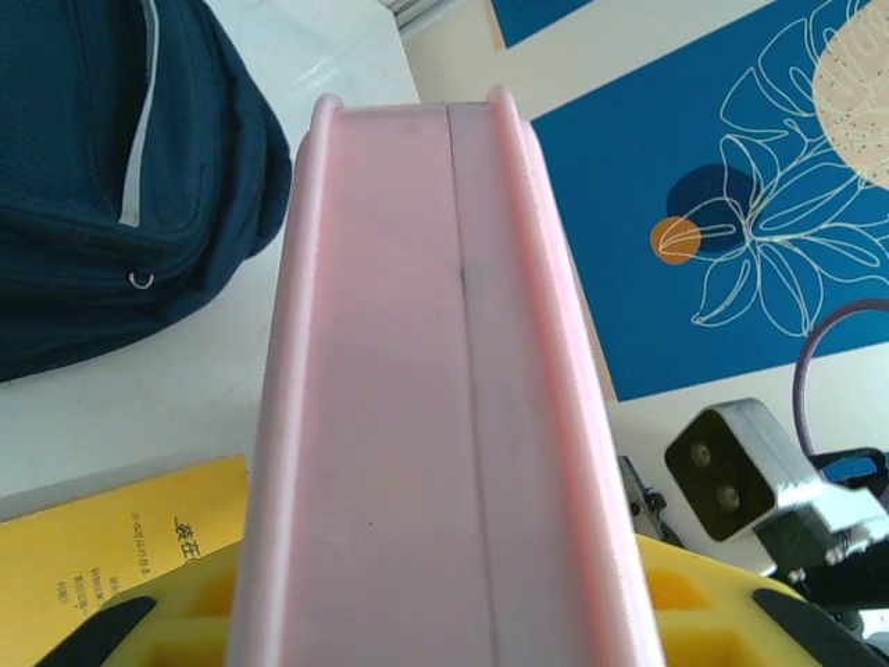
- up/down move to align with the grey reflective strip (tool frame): 0.013 m up
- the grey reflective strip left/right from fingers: 0.143 m to the left
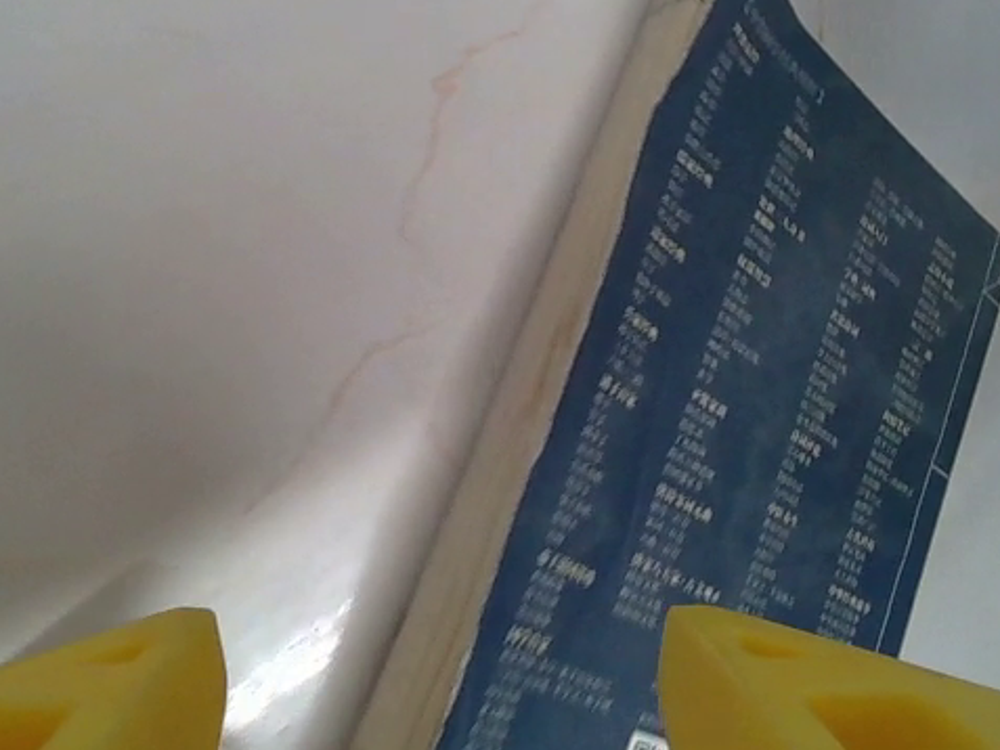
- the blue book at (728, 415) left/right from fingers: 0.059 m to the right
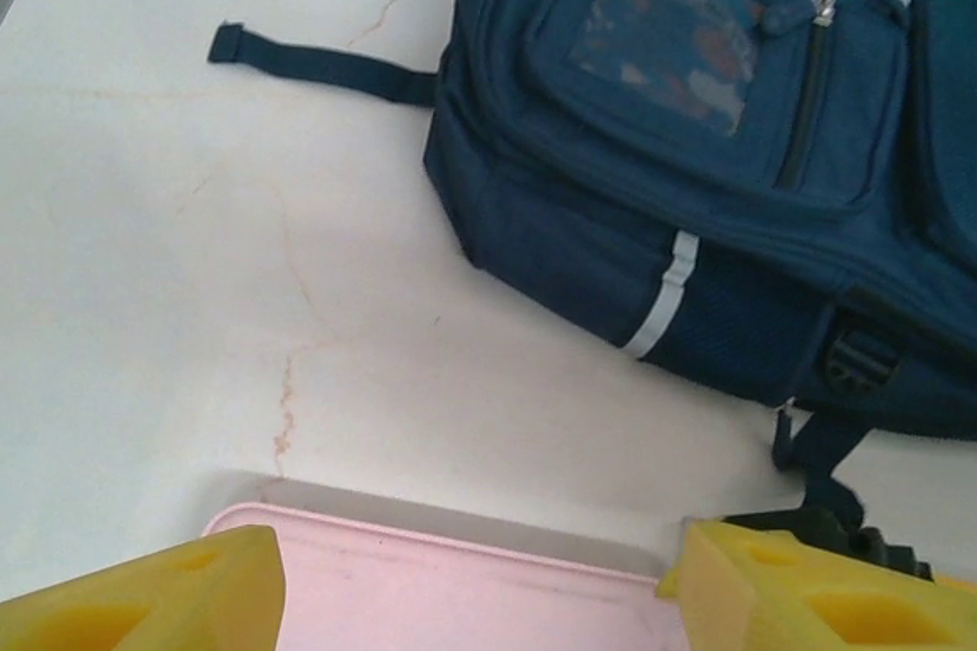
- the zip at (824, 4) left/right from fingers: 0.157 m to the right
